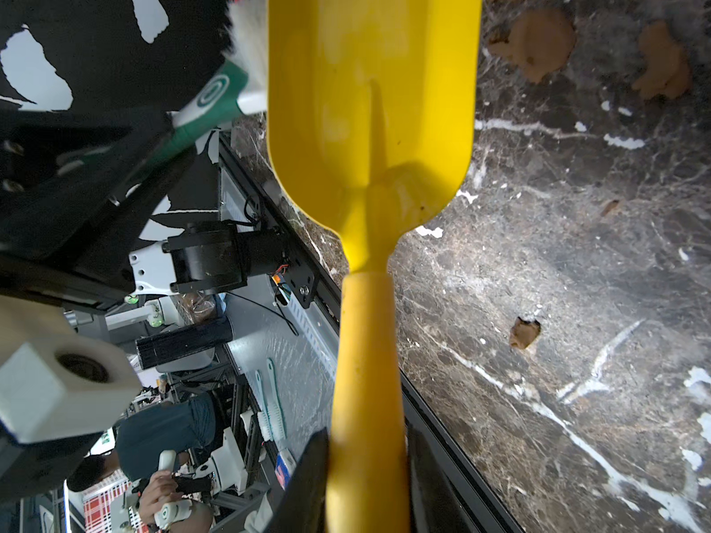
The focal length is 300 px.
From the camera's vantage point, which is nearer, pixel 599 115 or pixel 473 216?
pixel 599 115

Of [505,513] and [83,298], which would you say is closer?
[505,513]

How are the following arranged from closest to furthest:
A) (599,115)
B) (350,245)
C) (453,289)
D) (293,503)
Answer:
(293,503) → (350,245) → (599,115) → (453,289)

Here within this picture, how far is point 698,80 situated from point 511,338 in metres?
0.152

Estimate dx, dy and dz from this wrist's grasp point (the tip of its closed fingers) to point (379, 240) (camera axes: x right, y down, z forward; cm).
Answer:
(0.5, -6.1, 0.5)

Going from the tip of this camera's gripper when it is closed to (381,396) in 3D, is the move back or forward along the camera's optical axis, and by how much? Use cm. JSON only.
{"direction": "back", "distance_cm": 1.8}

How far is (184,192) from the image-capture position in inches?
25.73

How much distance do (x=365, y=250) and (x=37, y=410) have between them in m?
0.114

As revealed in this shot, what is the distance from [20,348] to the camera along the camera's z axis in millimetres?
103

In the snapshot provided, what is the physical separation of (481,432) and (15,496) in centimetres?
27.3

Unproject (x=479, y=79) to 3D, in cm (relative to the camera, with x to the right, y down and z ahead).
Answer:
(8.5, -11.8, 20.4)

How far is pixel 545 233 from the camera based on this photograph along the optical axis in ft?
0.616

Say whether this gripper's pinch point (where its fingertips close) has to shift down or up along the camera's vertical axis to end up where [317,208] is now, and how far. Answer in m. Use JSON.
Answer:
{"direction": "up", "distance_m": 0.072}

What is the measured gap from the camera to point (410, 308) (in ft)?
0.949

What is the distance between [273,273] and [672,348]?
436 mm

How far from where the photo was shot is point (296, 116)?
0.102 meters

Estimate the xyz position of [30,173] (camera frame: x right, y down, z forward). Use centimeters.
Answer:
(-13.9, -3.7, 13.3)

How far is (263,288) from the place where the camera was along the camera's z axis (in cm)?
58.2

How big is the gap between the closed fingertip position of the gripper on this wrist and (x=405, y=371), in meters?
0.227

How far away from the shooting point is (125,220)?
0.485 feet

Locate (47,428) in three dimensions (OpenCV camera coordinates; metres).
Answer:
(-0.098, 0.048, 0.097)

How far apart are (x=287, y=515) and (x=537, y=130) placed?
0.704ft

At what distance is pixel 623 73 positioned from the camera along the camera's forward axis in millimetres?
149

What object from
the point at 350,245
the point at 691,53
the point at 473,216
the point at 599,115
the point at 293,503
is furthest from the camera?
the point at 473,216

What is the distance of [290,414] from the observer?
591 mm

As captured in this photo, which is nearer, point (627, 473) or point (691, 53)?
point (691, 53)

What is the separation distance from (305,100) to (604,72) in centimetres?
16.0
